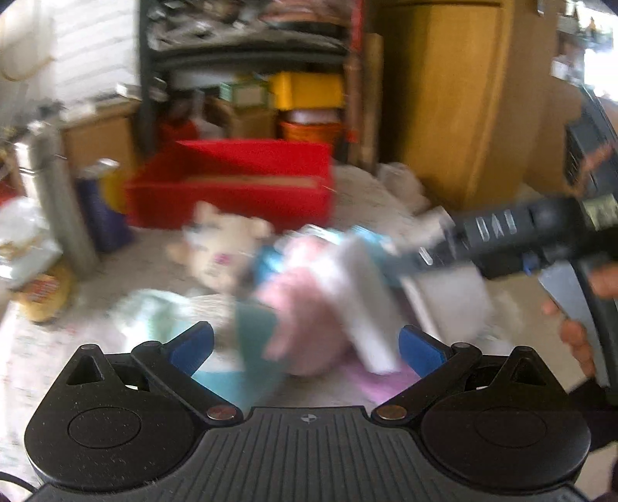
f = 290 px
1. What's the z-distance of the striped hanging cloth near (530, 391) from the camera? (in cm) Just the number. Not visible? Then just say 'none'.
none
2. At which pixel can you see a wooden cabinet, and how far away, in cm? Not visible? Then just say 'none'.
(456, 97), 62.3 centimetres
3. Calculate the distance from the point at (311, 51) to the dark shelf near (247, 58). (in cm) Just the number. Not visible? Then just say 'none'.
16.6
